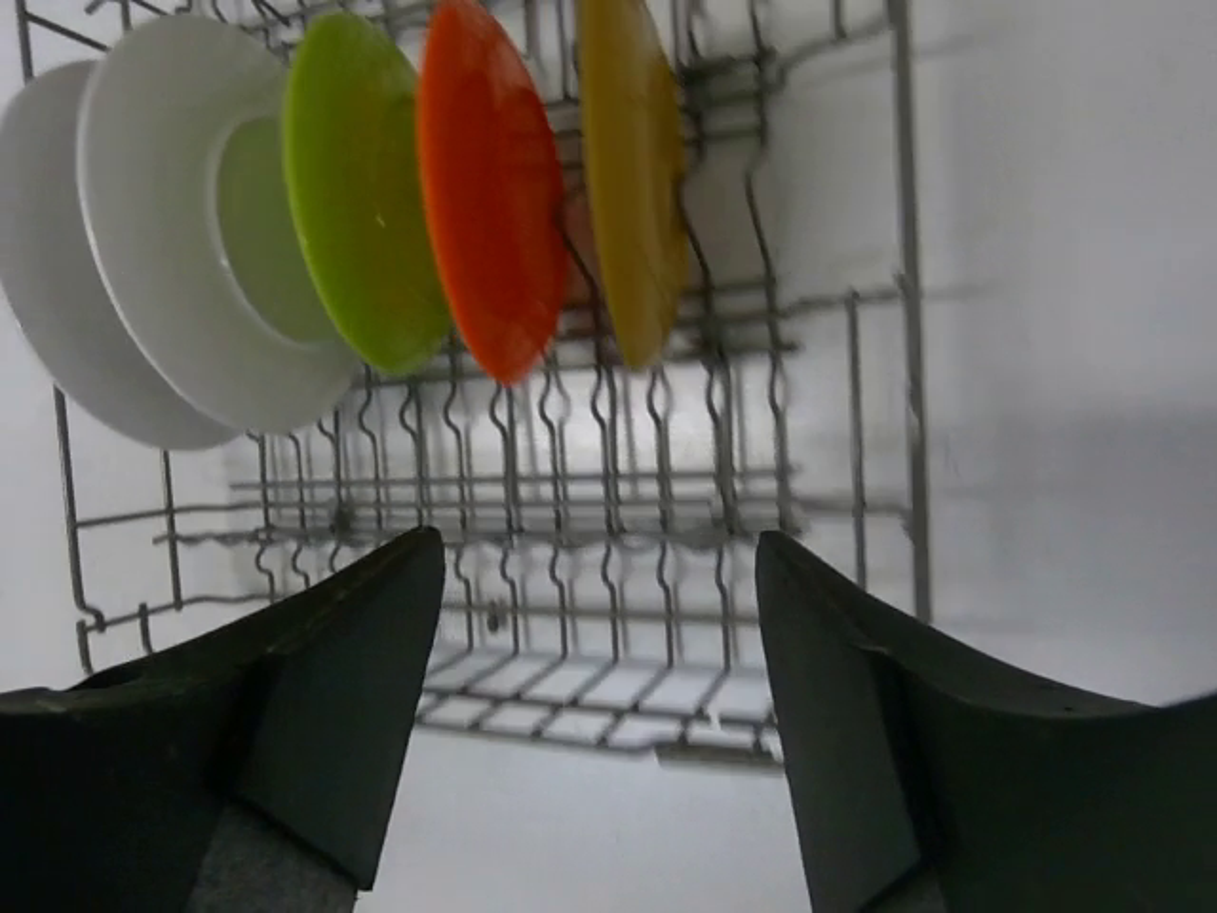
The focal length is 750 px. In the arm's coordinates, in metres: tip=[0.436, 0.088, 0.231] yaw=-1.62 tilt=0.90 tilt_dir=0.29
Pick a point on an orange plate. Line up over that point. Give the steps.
Orange plate: at (487, 151)
Going straight down, the gripper lands at: (792, 476)
Offset right in the image ≈ -0.092 m
Offset up in the image ≈ 0.123 m
Image right, in the arm's axes = (cos(yaw), sin(yaw)) = (cos(-1.62), sin(-1.62)) = (-0.049, -0.999)
Image up, in the arm's axes = (-sin(yaw), cos(yaw)) = (0.999, -0.049)
Move = offset right × image right + offset up × image up = -0.092 × (-0.049, -0.999) + 0.123 × (0.999, -0.049) = (0.127, 0.086) m
New position = tip + move = (0.436, 0.088) + (0.127, 0.086) = (0.563, 0.174) m
Distance to move = √(0.127² + 0.086²) = 0.153 m
Lined up before moving (within 0.02 m)? 0.153 ≥ 0.02, so no
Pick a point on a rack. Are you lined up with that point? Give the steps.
Rack: at (598, 495)
Going straight down, the gripper lands at: (792, 476)
Offset right in the image ≈ -0.097 m
Offset up in the image ≈ -0.013 m
Image right, in the arm's axes = (cos(yaw), sin(yaw)) = (cos(-1.62), sin(-1.62)) = (-0.049, -0.999)
Image up, in the arm's axes = (-sin(yaw), cos(yaw)) = (0.999, -0.049)
Move = offset right × image right + offset up × image up = -0.097 × (-0.049, -0.999) + (-0.013) × (0.999, -0.049) = (-0.008, 0.098) m
New position = tip + move = (0.436, 0.088) + (-0.008, 0.098) = (0.428, 0.186) m
Distance to move = √((-0.008)² + 0.098²) = 0.098 m
Lined up (within 0.02 m)? 0.098 ≥ 0.02, so no
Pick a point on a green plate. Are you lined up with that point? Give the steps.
Green plate: at (348, 109)
Going straight down, the gripper lands at: (792, 476)
Offset right in the image ≈ -0.149 m
Offset up in the image ≈ 0.144 m
Image right, in the arm's axes = (cos(yaw), sin(yaw)) = (cos(-1.62), sin(-1.62)) = (-0.049, -0.999)
Image up, in the arm's axes = (-sin(yaw), cos(yaw)) = (0.999, -0.049)
Move = offset right × image right + offset up × image up = -0.149 × (-0.049, -0.999) + 0.144 × (0.999, -0.049) = (0.151, 0.142) m
New position = tip + move = (0.436, 0.088) + (0.151, 0.142) = (0.587, 0.230) m
Distance to move = √(0.151² + 0.142²) = 0.207 m
Lined up (within 0.02 m)? 0.207 ≥ 0.02, so no
